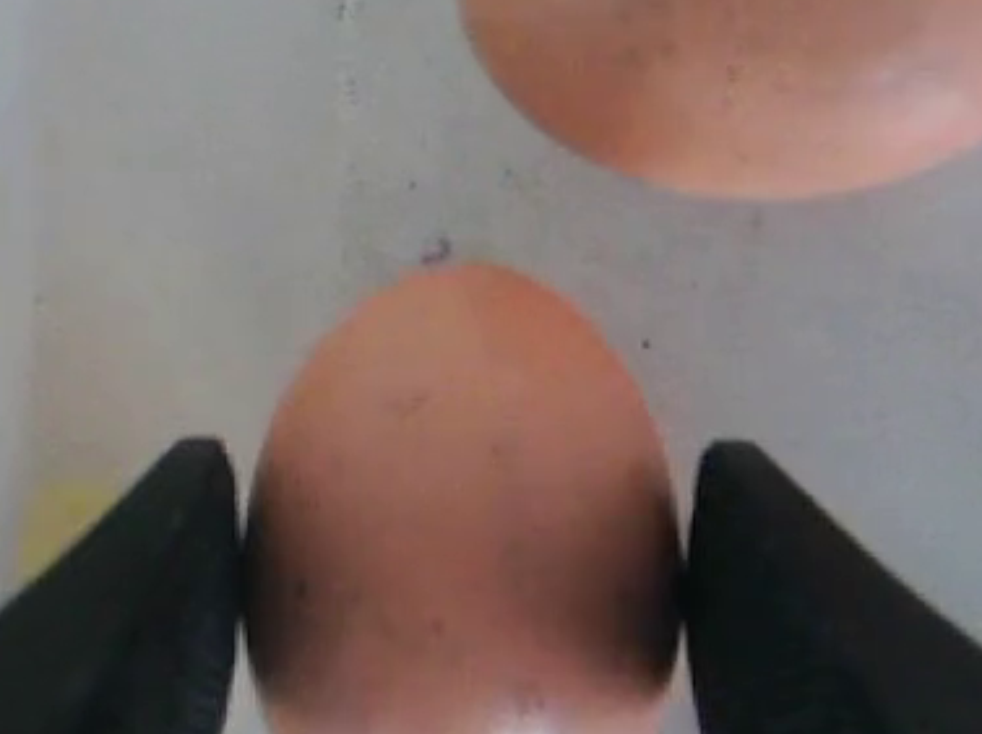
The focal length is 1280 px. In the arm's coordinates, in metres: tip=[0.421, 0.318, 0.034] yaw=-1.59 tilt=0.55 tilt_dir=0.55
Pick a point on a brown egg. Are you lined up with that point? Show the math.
Brown egg: at (464, 558)
Spot straight below the gripper: (472, 531)
Error right in the picture ≈ 0.004 m
Error up in the picture ≈ 0.000 m
Picture right, in the arm's axes = (cos(yaw), sin(yaw)) = (cos(-1.59), sin(-1.59)) = (-0.019, -1.000)
Picture up, in the arm's axes = (-sin(yaw), cos(yaw)) = (1.000, -0.019)
Move = error right × picture right + error up × picture up = 0.004 × (-0.019, -1.000) + 0.000 × (1.000, -0.019) = (0.000, -0.004) m
Goal = tip + move = (0.421, 0.318) + (0.000, -0.004) = (0.421, 0.314) m
Length of the move = √(0.000² + (-0.004)²) = 0.004 m
Lined up (within 0.02 m)? 0.004 < 0.02, so yes
